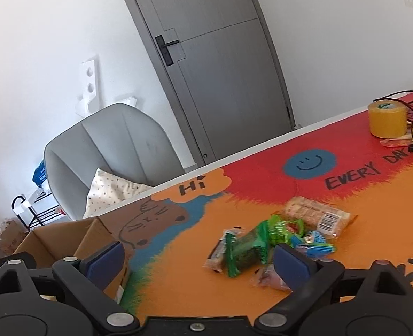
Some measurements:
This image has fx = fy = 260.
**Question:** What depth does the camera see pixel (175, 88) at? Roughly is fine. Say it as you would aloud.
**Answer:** one hundred eighty centimetres

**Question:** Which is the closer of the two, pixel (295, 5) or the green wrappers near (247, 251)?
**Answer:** the green wrappers near (247, 251)

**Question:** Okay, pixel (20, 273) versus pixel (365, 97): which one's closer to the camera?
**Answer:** pixel (20, 273)

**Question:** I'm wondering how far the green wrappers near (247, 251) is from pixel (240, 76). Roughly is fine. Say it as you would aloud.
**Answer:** one hundred seventy-four centimetres

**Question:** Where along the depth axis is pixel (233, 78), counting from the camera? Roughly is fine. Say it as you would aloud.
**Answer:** one hundred eighty-three centimetres

